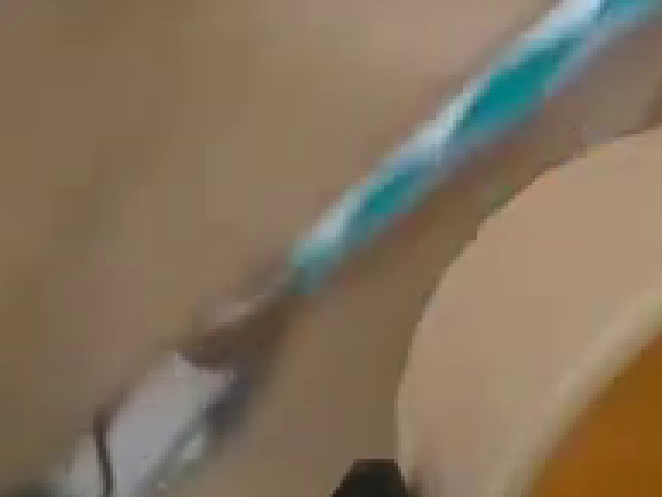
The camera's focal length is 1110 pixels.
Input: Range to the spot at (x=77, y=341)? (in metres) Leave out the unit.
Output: 0.209
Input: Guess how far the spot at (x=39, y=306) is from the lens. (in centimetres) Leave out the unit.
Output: 20.7
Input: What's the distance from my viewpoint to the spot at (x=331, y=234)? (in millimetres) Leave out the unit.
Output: 213
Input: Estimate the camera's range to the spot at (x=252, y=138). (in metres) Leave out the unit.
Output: 0.208
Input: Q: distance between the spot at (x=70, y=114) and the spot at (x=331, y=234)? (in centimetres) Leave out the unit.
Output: 5.3
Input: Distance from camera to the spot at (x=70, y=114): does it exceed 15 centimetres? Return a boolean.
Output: True
